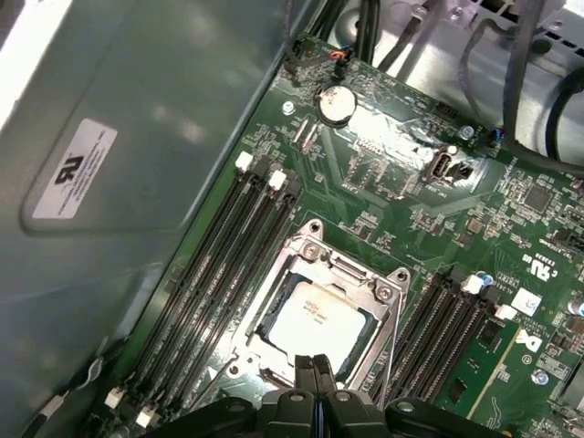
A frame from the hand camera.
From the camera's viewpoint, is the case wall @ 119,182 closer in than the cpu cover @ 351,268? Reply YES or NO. YES
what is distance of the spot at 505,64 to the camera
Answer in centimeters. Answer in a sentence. The spot at 505,64 appears at a camera distance of 21.3 cm.
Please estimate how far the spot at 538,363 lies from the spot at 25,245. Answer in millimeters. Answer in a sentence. The 3D distance between the spot at 538,363 and the spot at 25,245 comes to 242 mm.
